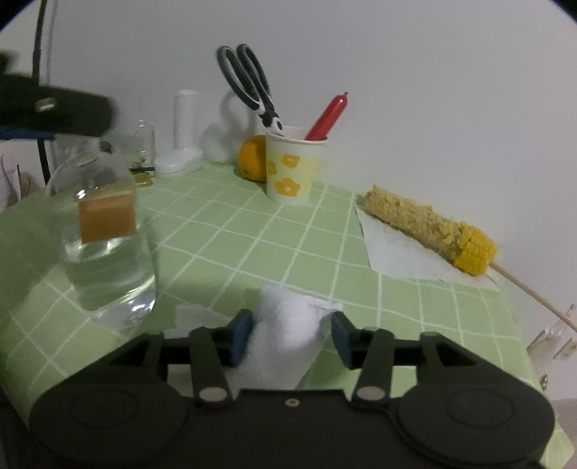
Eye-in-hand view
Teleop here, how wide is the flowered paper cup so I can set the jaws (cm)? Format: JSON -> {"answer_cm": 5.7}
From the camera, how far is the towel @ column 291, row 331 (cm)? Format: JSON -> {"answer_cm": 12.2}
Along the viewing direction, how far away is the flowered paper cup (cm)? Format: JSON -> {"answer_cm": 26.7}
